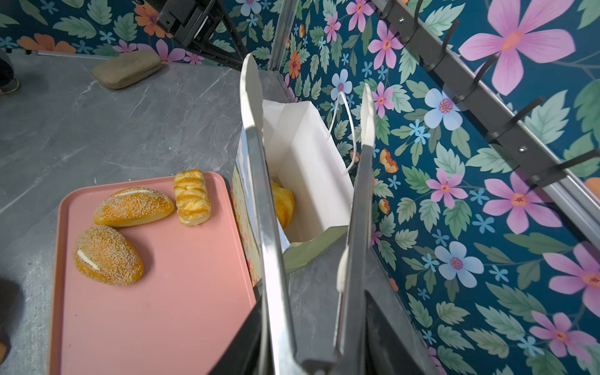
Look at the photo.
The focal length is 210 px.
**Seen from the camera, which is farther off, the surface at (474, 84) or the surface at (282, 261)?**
The surface at (474, 84) is more distant.

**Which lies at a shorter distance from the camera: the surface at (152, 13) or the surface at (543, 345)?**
Looks like the surface at (543, 345).

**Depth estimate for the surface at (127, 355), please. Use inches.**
Estimated at 12.3 inches.

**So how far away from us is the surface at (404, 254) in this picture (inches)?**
Looks like 21.0 inches.

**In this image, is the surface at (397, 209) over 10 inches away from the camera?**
Yep

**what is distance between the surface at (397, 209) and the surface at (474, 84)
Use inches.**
That's roughly 11.5 inches.

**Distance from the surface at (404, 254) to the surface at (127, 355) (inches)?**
I'd say 21.9 inches.

